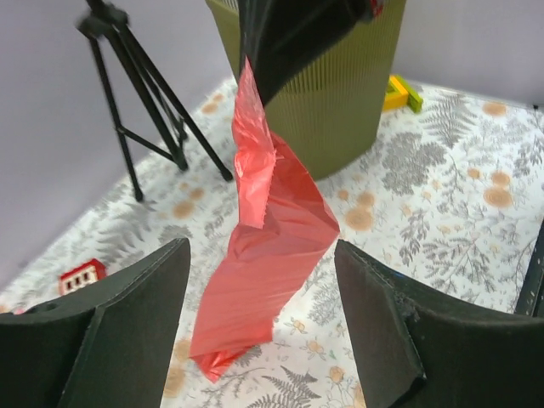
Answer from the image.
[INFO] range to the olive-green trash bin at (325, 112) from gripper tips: 374 mm
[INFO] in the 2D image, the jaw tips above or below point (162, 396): above
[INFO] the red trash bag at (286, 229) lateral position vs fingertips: right by 17 mm
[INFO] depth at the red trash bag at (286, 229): 261 mm
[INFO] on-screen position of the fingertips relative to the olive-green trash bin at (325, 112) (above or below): below
